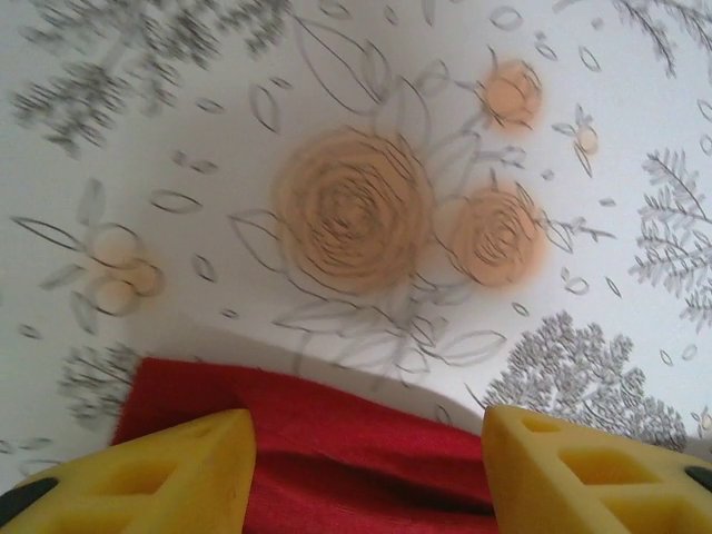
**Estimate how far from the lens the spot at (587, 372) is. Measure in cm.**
approx. 13.4 cm

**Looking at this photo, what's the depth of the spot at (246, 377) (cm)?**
approx. 9.5 cm

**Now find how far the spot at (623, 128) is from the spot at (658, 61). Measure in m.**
approx. 0.027 m

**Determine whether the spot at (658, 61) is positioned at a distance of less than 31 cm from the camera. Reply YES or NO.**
YES

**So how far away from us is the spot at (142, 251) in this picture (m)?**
approx. 0.087 m

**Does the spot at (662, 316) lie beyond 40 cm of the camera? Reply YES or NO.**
NO

